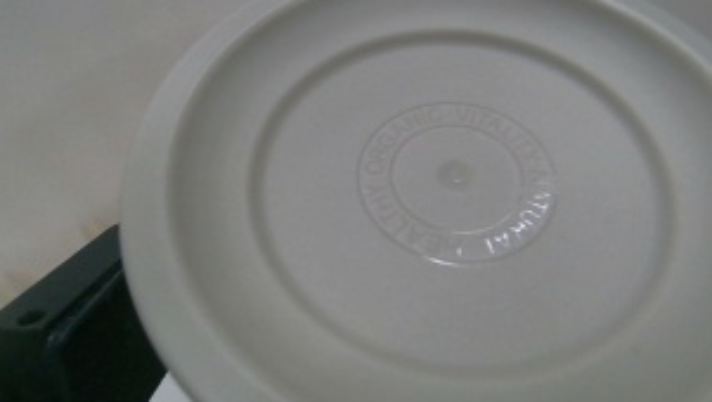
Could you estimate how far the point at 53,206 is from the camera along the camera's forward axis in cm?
13.1

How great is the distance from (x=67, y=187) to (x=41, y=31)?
0.040 m

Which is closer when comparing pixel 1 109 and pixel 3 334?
pixel 3 334

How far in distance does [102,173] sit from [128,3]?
0.044 metres

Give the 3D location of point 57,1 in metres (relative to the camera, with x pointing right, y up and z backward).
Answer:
(-0.059, 0.039, -0.103)

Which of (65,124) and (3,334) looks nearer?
(3,334)

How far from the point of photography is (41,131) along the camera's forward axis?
117 mm

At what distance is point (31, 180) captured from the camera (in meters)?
0.123

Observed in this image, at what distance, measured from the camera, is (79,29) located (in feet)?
0.358

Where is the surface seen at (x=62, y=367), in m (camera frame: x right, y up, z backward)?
(-0.035, -0.020, -0.063)

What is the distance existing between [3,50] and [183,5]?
0.037 meters

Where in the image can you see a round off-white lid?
[479,228]

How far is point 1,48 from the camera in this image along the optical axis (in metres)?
0.103

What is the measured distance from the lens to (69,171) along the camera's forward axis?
0.419 ft

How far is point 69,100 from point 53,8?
0.069 ft

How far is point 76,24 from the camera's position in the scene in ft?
0.356

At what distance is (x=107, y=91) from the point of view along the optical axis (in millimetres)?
121
